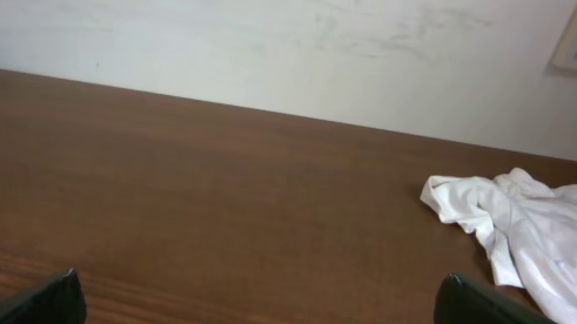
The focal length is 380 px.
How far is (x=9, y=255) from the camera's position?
29.5 cm

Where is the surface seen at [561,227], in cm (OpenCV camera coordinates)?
(29.2, 7.0, 43.2)

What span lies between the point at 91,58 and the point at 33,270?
1.399ft

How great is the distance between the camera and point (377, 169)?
513 millimetres

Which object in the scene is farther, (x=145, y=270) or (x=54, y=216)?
(x=54, y=216)

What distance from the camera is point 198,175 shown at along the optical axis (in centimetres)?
43.6

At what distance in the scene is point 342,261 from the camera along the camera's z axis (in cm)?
35.5

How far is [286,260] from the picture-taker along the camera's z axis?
0.345 meters

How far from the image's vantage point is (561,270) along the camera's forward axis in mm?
371

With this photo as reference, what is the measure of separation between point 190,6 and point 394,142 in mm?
370

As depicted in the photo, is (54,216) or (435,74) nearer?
(54,216)

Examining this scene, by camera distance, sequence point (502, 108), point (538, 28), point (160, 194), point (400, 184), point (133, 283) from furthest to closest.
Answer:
point (502, 108) → point (538, 28) → point (400, 184) → point (160, 194) → point (133, 283)

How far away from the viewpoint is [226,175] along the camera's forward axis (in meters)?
0.446

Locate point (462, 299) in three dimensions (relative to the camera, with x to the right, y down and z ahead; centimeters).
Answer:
(3.8, 3.1, 8.8)

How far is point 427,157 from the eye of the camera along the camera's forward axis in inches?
22.32

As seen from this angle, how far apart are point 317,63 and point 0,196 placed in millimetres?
443

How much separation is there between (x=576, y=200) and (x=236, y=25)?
0.515m

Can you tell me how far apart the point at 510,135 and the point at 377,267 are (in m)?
0.409

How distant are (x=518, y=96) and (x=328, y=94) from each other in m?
0.285

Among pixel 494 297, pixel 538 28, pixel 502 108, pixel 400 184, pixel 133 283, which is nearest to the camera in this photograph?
pixel 494 297

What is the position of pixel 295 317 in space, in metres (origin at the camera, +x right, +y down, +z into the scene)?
(0.005, 0.118, 0.294)

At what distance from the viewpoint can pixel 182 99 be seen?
0.618 m

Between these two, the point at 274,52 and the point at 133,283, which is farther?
the point at 274,52
